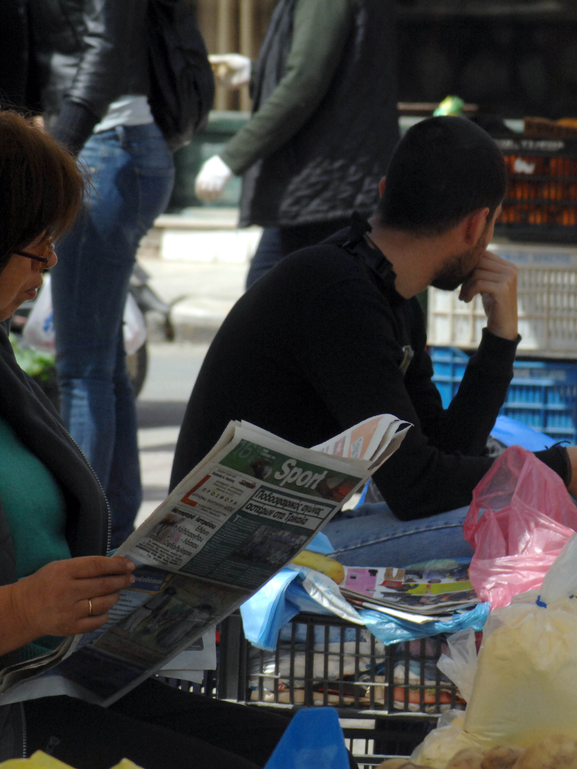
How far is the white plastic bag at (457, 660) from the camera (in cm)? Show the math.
Edges: (473, 630), (461, 695)
Actual size ~ 9.3 cm
Apparent size = sqrt((473 - 461)**2 + (695 - 630)**2) = 66 px
Focal length ~ 2670 px
Distance = focal length * actual size / apparent size = 2670 * 9.3 / 66 = 376.2 cm
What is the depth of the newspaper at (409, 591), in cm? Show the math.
Edges: (343, 594), (472, 585)
Actual size ~ 23.5 cm
Apparent size = sqrt((472 - 343)**2 + (594 - 585)**2) = 129 px
Distance = focal length * actual size / apparent size = 2670 * 23.5 / 129 = 486.4 cm
